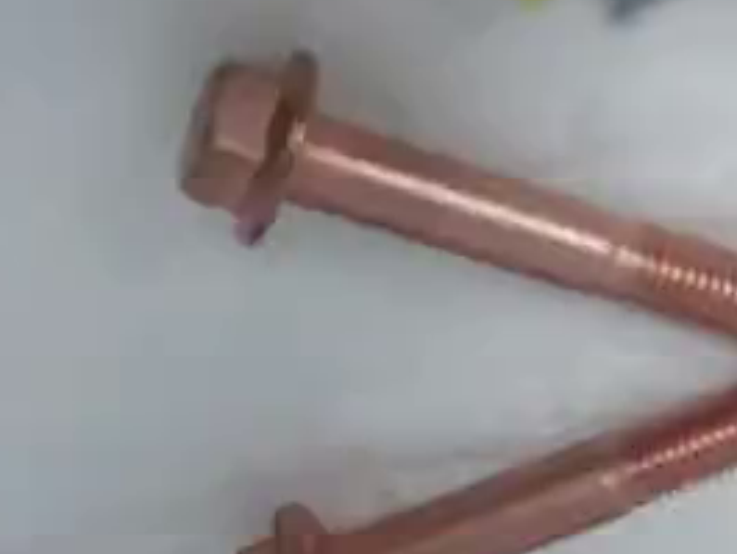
Q: distance between the surface at (x=443, y=341) and the surface at (x=337, y=399)? No need to be exact.
=> 2 centimeters
How far apart are the surface at (x=412, y=466) and the surface at (x=254, y=382) in real space, point to point?
A: 3 centimeters
B: 4 centimeters
=> A
Estimate the distance from the camera to the surface at (x=254, y=382).
A: 34 centimeters
B: 10 centimeters
C: 19 centimeters
=> C
Depth estimate for the surface at (x=412, y=466), please.
A: 38 centimeters
B: 19 centimeters
C: 27 centimeters
=> B
Give me the range from the camera to the surface at (x=490, y=446).
A: 39 centimeters
B: 9 centimeters
C: 19 centimeters
=> C
